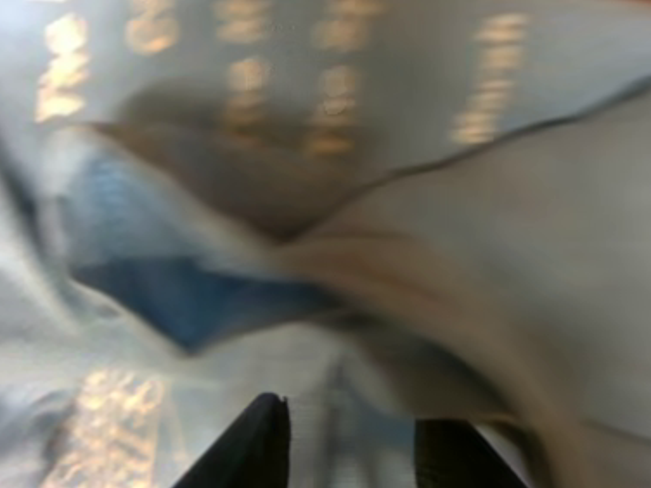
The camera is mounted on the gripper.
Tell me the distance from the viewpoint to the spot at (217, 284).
13.9 cm.
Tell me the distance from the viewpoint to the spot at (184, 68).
12.6 cm.
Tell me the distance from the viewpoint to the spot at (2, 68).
12.8 cm.
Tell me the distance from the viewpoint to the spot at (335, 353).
14.6 cm.
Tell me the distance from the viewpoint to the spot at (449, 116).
12.6 cm.
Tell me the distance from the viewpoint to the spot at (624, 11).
11.5 cm.
